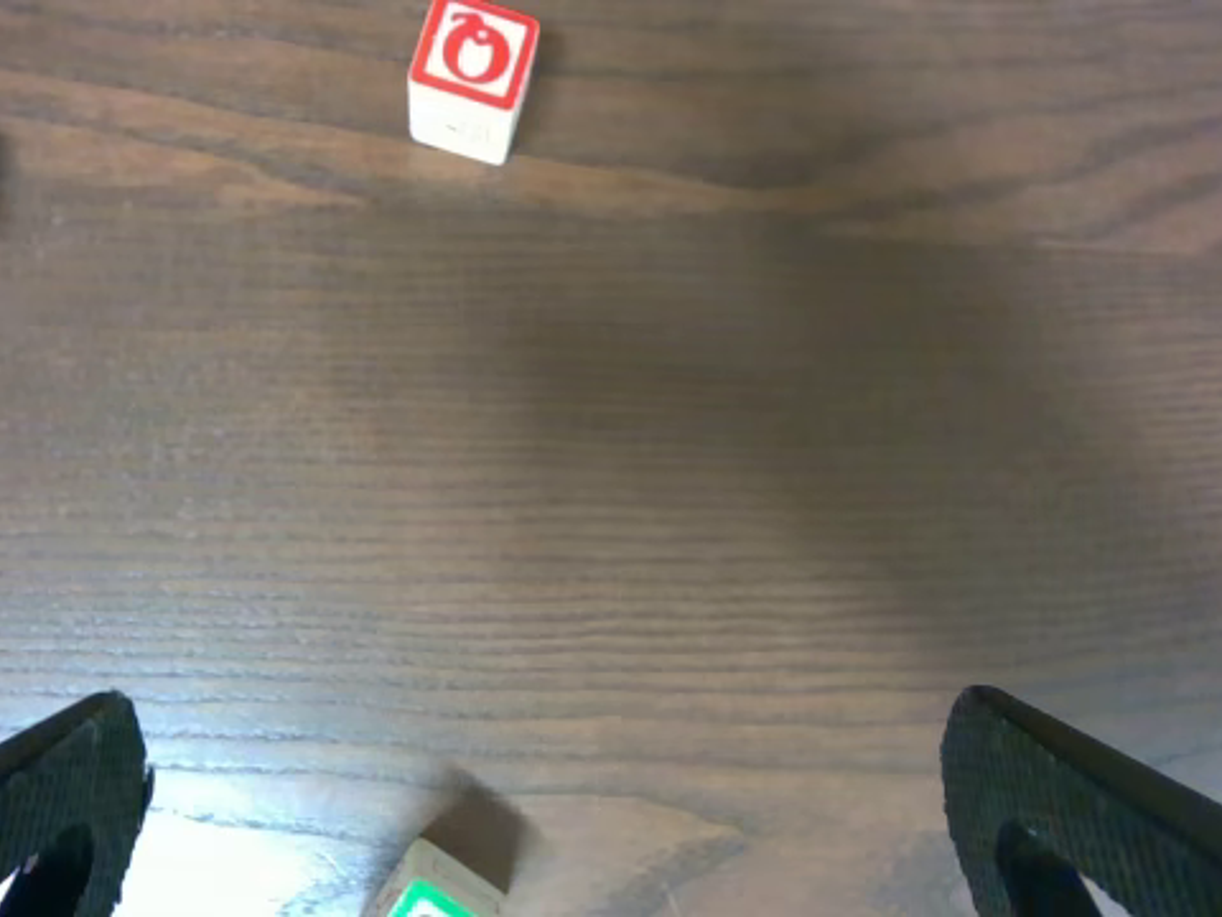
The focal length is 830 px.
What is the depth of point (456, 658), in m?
0.23
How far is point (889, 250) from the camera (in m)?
0.26
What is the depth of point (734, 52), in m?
0.26
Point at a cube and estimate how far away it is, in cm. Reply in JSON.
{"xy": [492, 54], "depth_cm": 22.1}
